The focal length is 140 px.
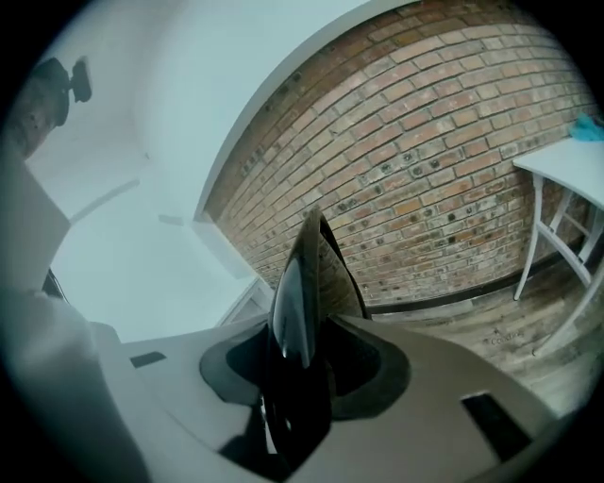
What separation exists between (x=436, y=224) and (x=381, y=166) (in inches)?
13.33

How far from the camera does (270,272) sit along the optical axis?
1.199 m

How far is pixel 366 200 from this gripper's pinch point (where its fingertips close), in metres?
0.574

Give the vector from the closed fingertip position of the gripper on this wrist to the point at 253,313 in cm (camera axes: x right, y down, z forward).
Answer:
(-50.2, 63.6, 116.6)

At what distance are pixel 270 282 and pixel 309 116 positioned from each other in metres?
1.275

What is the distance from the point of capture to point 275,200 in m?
0.757

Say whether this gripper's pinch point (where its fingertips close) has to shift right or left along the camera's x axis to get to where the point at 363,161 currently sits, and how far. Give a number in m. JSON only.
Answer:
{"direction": "right", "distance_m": 0.231}

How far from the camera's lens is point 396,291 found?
75.8 cm

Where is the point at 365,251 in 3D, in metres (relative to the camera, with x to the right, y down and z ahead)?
(0.310, 0.040, 0.699)

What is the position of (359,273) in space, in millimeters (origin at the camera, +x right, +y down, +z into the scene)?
(317, 174, 801)

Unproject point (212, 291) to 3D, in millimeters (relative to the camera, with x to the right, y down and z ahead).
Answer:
(-760, 398, 1021)

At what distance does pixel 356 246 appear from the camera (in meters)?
0.709

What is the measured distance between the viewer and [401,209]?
513 millimetres

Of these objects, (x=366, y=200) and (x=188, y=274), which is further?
(x=188, y=274)

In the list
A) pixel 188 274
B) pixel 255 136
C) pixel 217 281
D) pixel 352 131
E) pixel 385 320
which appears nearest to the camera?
pixel 352 131

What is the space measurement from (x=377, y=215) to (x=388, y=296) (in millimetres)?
560

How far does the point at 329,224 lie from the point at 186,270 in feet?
3.705

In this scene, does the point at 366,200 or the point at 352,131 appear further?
the point at 366,200

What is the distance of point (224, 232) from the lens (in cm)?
118.0

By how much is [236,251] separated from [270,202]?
0.722m

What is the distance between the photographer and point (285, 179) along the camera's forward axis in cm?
66.0

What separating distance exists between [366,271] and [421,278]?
0.311m

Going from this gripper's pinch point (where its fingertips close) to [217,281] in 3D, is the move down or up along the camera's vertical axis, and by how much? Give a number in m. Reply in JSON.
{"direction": "down", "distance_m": 0.267}

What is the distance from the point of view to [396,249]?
0.617m

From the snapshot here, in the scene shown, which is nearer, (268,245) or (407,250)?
(407,250)

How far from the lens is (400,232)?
1.857 ft

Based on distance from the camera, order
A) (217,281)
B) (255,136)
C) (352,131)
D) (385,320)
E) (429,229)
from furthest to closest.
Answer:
(217,281), (385,320), (255,136), (429,229), (352,131)
